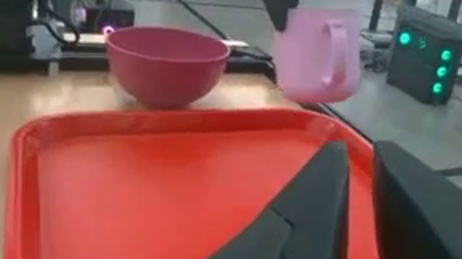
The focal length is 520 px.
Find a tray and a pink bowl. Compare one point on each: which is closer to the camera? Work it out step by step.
Tray: pixel (139, 184), depth ≈ 46.4 cm
Pink bowl: pixel (168, 61), depth ≈ 59.6 cm
Comparison: 46.4 < 59.6
Closer to the camera: tray
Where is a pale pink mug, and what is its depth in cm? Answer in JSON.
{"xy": [317, 42], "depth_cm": 49.4}
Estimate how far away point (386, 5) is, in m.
5.244
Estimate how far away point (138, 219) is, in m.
0.414
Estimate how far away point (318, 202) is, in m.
0.076
